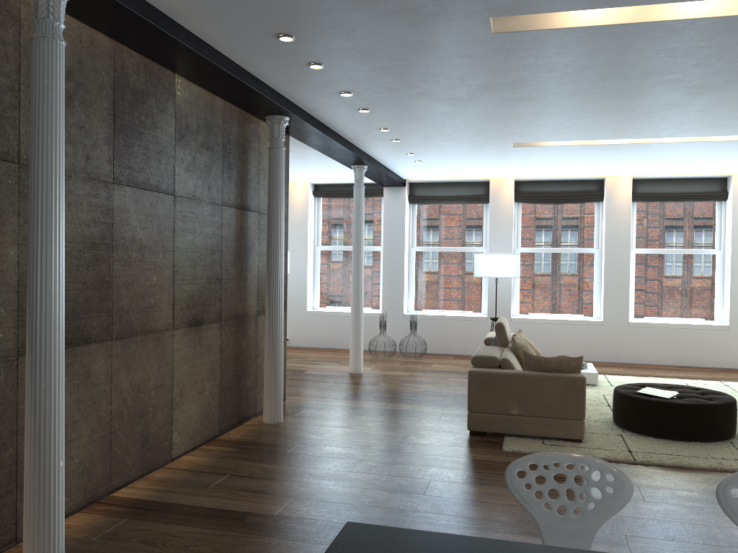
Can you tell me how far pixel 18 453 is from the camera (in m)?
3.37

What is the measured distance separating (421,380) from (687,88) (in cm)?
473

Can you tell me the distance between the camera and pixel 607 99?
5.61m

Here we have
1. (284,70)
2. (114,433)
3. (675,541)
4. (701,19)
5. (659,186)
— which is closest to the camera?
(675,541)

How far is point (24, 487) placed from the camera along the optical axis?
10.5ft

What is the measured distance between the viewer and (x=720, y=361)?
9.91 metres

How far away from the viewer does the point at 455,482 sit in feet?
14.7

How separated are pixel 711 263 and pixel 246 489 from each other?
348 inches

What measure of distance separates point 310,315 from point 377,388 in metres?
3.98

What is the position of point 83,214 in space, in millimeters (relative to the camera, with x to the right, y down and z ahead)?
(-1704, -373, 3820)

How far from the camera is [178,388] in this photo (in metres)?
4.88

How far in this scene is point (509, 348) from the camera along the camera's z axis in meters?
6.49

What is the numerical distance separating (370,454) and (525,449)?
127cm

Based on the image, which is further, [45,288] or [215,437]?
[215,437]

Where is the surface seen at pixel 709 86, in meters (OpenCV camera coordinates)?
(2.74, -1.54, 5.15)

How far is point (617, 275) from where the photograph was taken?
10.3 m

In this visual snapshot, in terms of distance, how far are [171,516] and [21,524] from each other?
0.79 metres

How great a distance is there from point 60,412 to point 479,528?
2.37 metres

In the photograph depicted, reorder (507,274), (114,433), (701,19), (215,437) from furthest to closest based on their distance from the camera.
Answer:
1. (507,274)
2. (215,437)
3. (114,433)
4. (701,19)

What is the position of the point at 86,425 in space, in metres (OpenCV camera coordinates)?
(-1.71, 0.91, 3.88)

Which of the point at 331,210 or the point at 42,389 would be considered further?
the point at 331,210

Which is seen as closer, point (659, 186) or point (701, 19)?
point (701, 19)

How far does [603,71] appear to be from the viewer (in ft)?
15.8
